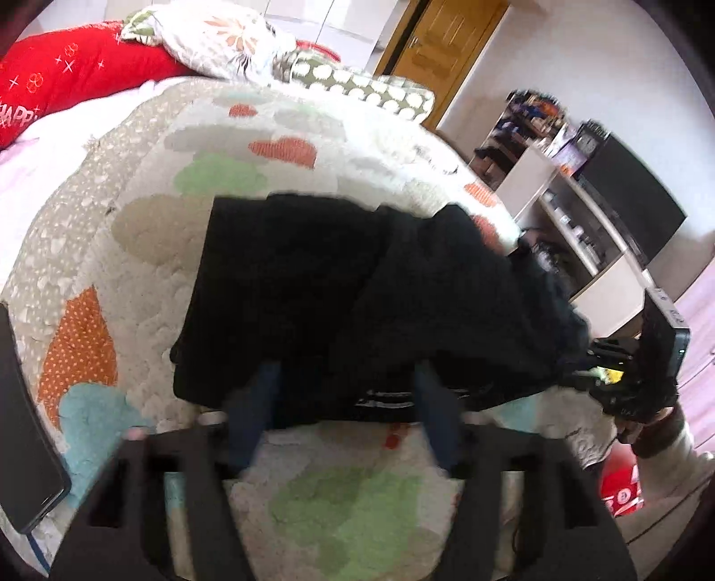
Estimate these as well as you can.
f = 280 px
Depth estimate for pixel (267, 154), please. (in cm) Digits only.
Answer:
29.5
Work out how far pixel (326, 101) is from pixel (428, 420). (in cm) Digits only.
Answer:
66.0
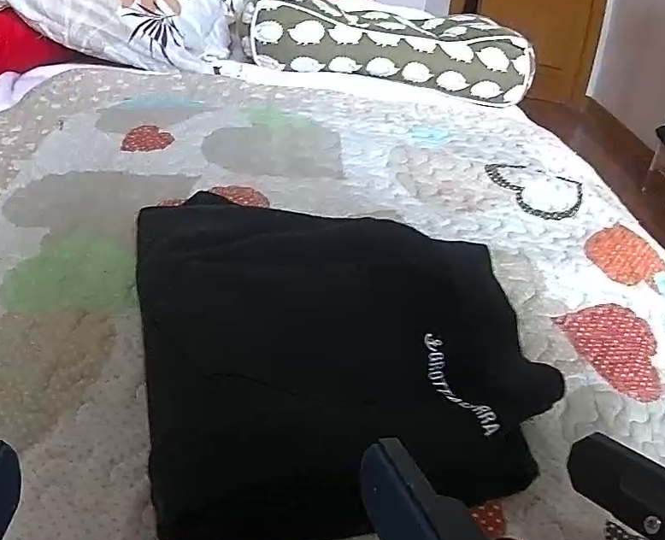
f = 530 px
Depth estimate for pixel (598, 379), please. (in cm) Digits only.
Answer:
30.1
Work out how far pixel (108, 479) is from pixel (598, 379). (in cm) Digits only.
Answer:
28.7
